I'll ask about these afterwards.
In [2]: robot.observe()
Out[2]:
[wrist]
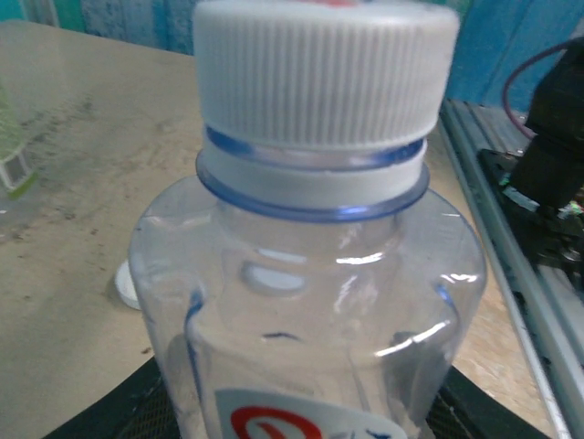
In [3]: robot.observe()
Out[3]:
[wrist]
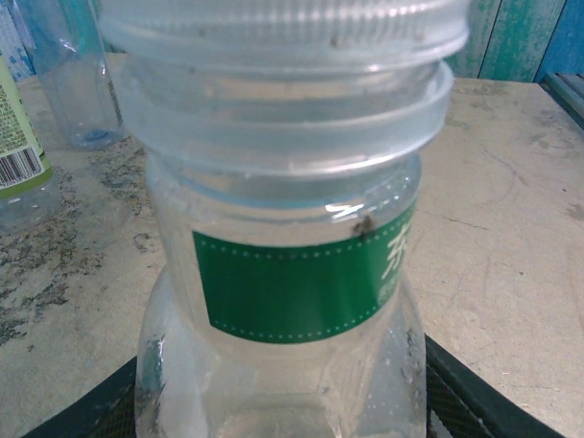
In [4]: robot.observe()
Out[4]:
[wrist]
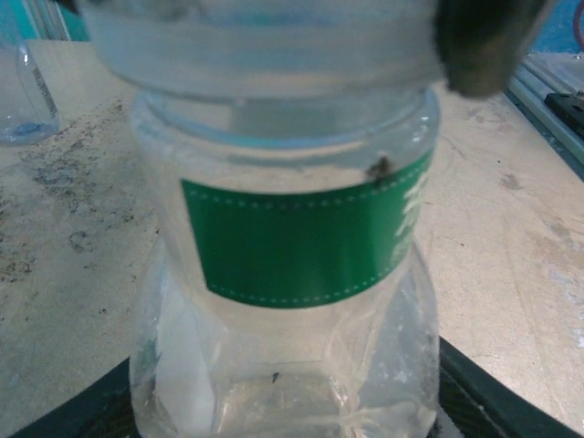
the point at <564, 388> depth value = 15.3cm
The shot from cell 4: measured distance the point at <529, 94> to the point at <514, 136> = 13.6cm
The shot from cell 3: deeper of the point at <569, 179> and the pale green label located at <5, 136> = the point at <569, 179>
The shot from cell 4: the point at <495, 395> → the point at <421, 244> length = 17.1cm
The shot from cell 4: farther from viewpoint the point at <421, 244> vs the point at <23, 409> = the point at <421, 244>
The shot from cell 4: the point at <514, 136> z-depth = 33.9cm
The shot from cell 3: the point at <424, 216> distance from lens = 27.0cm
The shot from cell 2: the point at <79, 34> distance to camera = 58.1cm
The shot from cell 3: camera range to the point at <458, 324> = 19.5cm
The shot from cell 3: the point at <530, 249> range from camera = 24.2cm
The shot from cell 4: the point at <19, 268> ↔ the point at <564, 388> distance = 28.2cm
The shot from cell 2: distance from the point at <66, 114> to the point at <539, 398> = 47.9cm
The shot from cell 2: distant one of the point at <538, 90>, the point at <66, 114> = the point at <66, 114>
